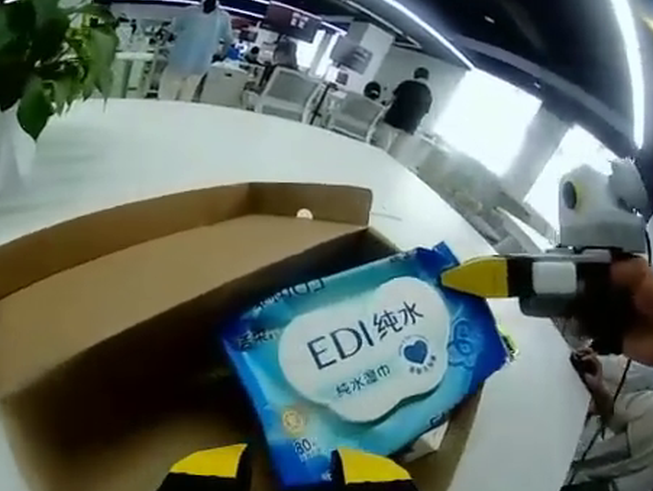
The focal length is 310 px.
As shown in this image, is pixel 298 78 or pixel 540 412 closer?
pixel 540 412

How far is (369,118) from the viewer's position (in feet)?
9.865

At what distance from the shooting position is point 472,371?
16.4cm

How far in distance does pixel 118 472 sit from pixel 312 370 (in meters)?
0.133

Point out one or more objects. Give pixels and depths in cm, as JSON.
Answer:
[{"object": "blue wipes pack", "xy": [372, 359], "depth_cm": 15.9}]

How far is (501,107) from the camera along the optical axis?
12.415 feet

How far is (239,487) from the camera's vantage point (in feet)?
0.210

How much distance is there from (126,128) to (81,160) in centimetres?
18.3

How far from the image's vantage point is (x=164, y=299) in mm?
130

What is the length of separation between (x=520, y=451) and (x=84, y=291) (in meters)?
0.461

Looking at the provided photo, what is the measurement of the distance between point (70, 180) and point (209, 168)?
221 mm

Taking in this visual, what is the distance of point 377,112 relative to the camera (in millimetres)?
2971

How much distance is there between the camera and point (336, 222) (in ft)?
1.000

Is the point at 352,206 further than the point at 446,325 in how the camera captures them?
Yes

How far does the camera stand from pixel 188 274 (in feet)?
0.531

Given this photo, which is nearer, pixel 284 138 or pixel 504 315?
pixel 504 315

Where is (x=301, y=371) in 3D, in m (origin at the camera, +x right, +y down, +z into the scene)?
(-0.012, 0.065, 0.149)

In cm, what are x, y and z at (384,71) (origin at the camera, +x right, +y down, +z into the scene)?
(114.3, -330.6, 500.7)
